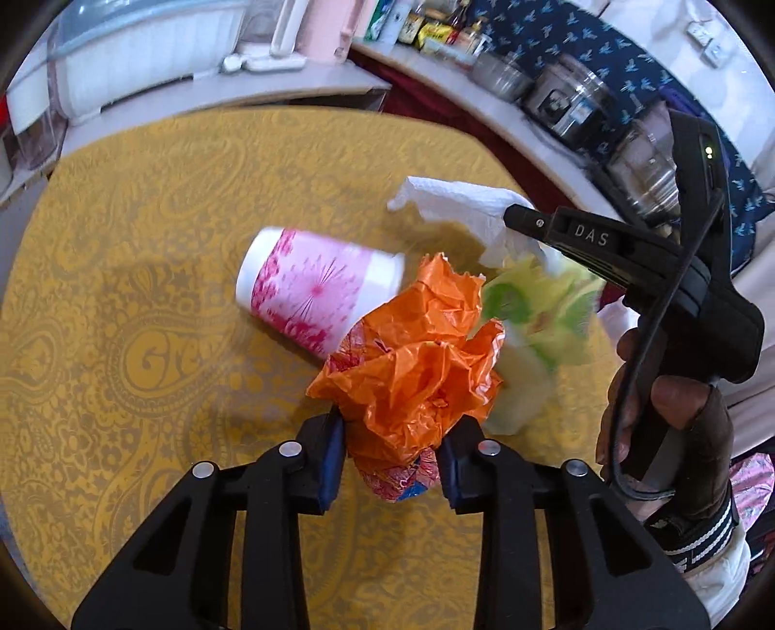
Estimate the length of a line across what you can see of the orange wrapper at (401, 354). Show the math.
Actual span ≈ 4.2 cm
Opposite edges: (364, 316), (461, 416)
Apparent span = √((461 - 364)² + (416 - 316)²) = 139 px
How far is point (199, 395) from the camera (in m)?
0.146
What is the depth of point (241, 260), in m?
0.195
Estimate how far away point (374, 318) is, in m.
0.093
